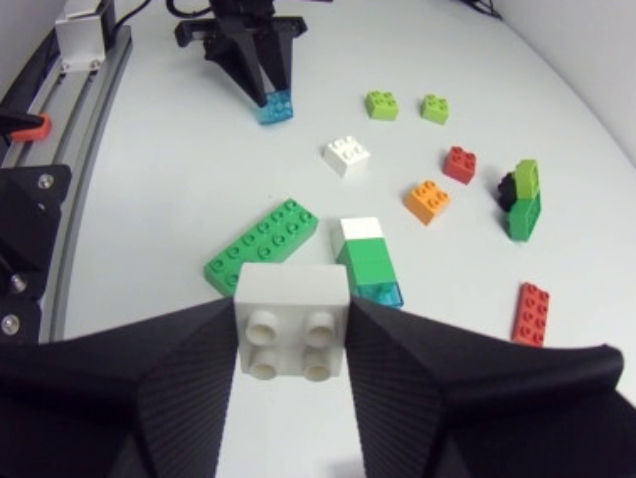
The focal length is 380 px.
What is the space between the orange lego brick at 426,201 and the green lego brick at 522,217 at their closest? 0.069 m.
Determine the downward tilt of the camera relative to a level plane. 54°.
